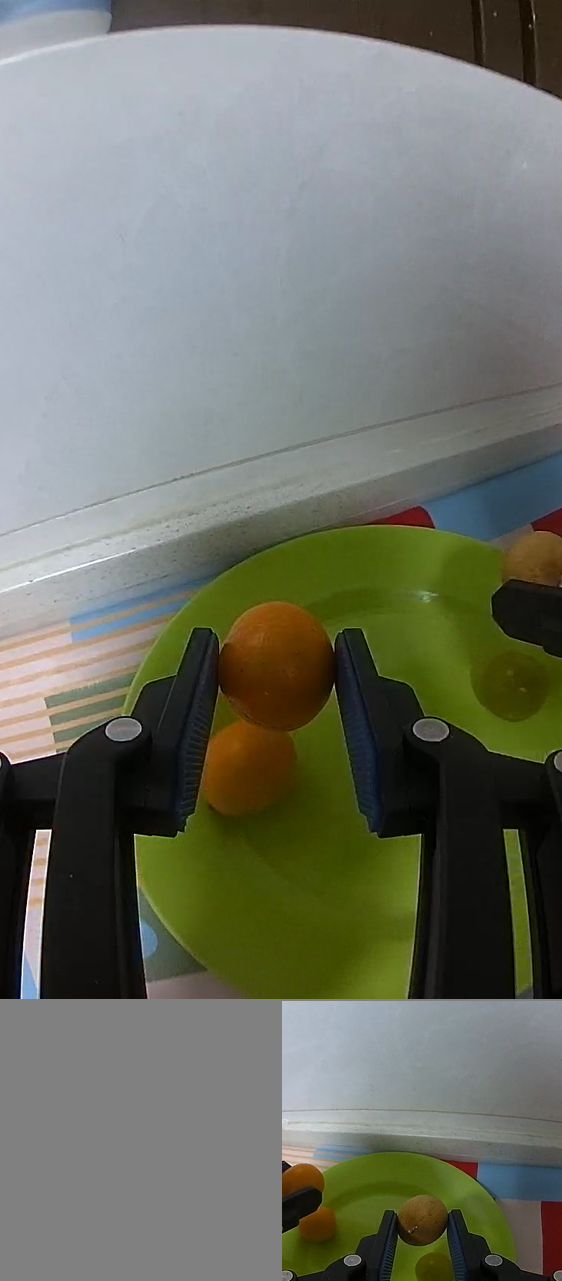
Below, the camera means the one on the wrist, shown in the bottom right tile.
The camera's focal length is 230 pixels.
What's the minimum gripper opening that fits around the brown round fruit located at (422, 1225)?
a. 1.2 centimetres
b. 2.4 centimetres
b
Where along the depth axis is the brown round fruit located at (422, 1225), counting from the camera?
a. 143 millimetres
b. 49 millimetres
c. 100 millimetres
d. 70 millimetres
c
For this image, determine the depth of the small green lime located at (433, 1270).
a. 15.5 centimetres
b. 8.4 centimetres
a
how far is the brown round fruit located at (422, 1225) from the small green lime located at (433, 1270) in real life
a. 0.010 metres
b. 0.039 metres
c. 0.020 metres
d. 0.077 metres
d
